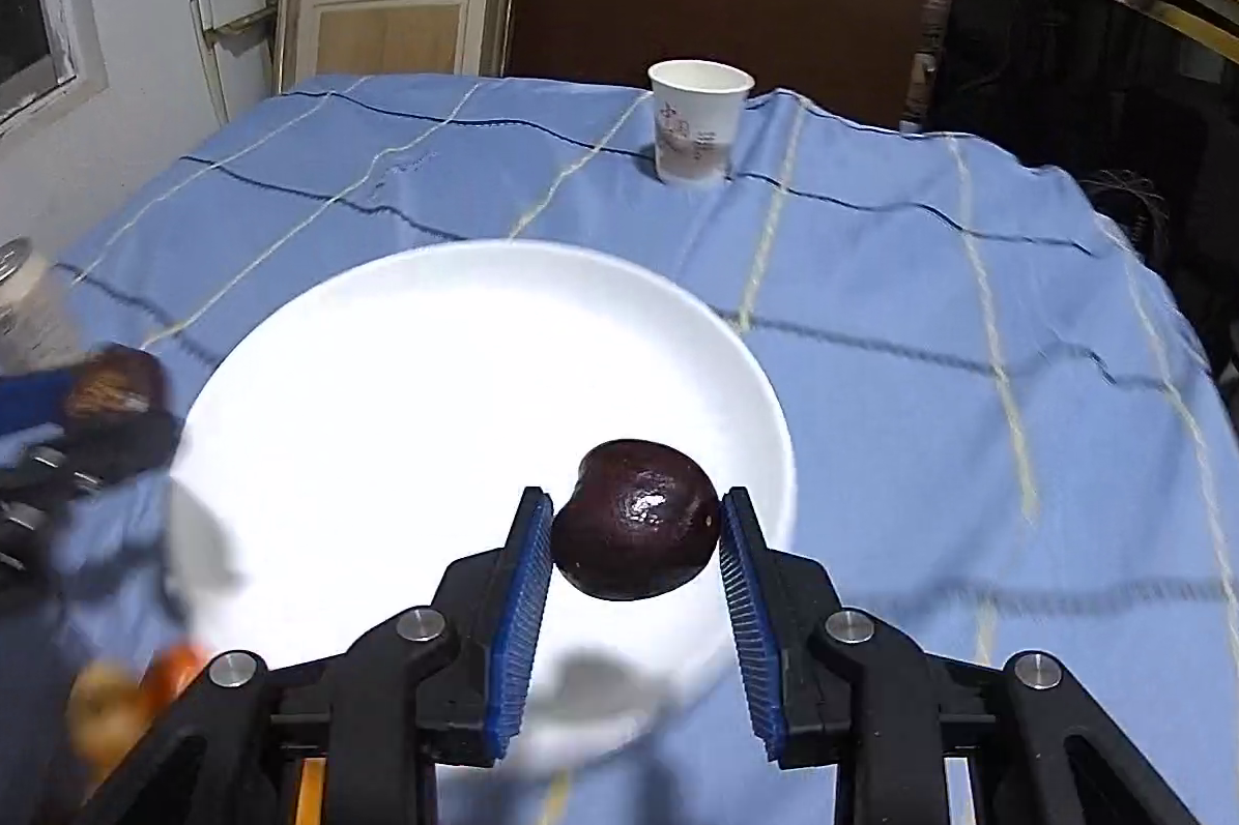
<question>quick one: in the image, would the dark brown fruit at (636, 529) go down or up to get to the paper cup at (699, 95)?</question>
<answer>up</answer>
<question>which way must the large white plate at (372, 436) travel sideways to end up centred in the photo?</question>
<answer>right</answer>
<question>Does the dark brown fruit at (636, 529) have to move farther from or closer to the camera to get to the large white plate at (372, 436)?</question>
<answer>farther</answer>
